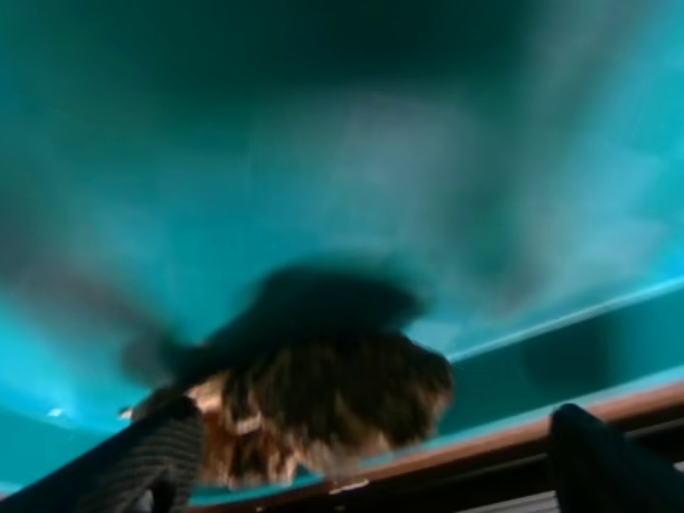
how far between the surface at (423, 164) and the surface at (374, 314) Answer: 4.0 centimeters
how far between the surface at (594, 121) and the surface at (170, 86) Answer: 5.9 centimeters
how far between the surface at (13, 416) and the surface at (100, 309) Answer: 5.5 centimeters
Out of the surface at (100, 309) and the surface at (594, 121), which one is the farther away? Answer: The surface at (100, 309)
Give the depth of the surface at (156, 475) relative to the camera. Answer: 7.8 centimeters
